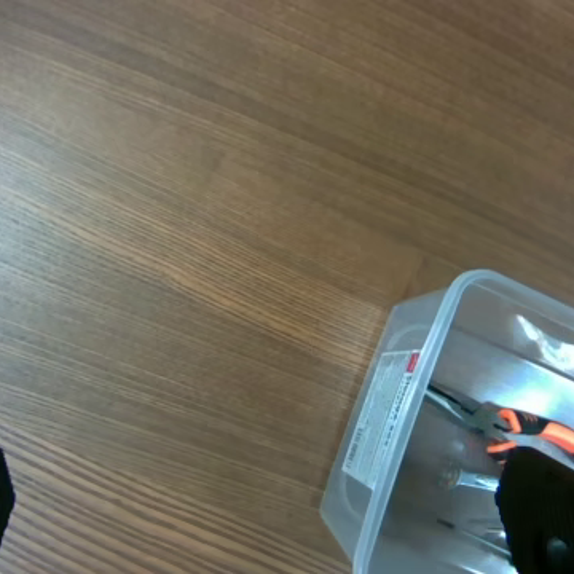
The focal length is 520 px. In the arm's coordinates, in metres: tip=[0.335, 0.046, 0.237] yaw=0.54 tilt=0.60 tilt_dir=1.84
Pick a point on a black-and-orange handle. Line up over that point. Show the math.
Black-and-orange handle: pixel (525, 423)
Going straight down, the gripper lands at: (187, 384)
Gap right in the image ≈ 0.239 m
Gap up in the image ≈ -0.028 m
Image right, in the arm's axes = (cos(yaw), sin(yaw)) = (cos(0.54), sin(0.54)) = (0.858, 0.514)
Image up, in the arm's axes = (-sin(yaw), cos(yaw)) = (-0.514, 0.858)
Move = gap right × image right + gap up × image up = 0.239 × (0.858, 0.514) + (-0.028) × (-0.514, 0.858) = (0.219, 0.099) m
New position = tip + move = (0.335, 0.046) + (0.219, 0.099) = (0.554, 0.145) m
Distance to move = √(0.219² + 0.099²) = 0.240 m
Already lined up (within 0.02 m)? 0.240 ≥ 0.02, so no
